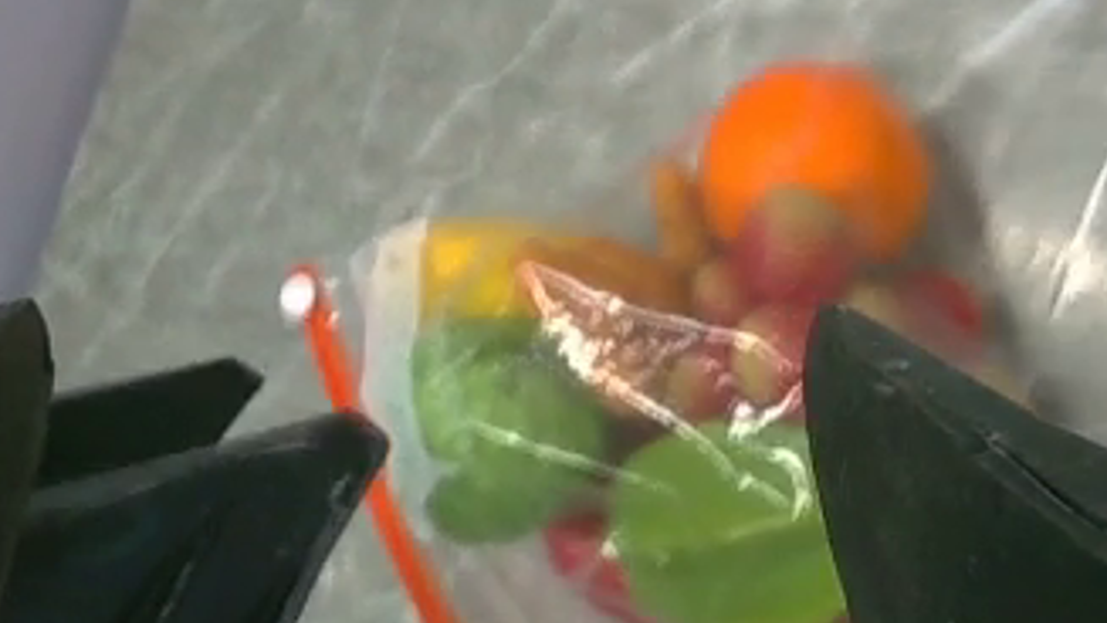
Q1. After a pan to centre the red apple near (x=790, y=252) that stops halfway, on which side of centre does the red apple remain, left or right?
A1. right

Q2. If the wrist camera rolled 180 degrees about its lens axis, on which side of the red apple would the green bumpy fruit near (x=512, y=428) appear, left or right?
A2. right

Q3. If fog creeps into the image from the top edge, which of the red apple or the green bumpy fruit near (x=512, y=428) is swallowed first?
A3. the red apple

